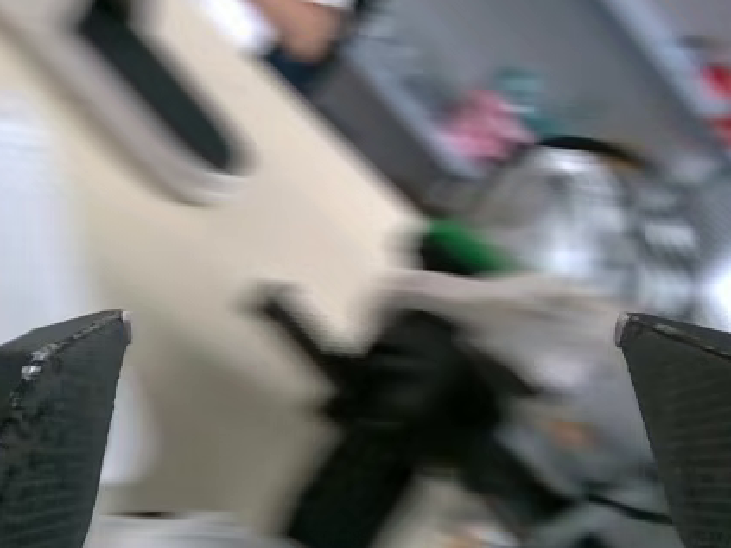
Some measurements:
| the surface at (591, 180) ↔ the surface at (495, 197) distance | 3.4 centimetres. |
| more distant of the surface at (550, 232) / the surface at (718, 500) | The surface at (550, 232). |
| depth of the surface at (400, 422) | 20.2 centimetres. |
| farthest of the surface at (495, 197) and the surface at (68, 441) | The surface at (495, 197). |
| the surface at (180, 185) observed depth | 34.2 centimetres. |
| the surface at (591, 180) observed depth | 24.4 centimetres. |
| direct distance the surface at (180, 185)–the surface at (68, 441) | 28.2 centimetres. |
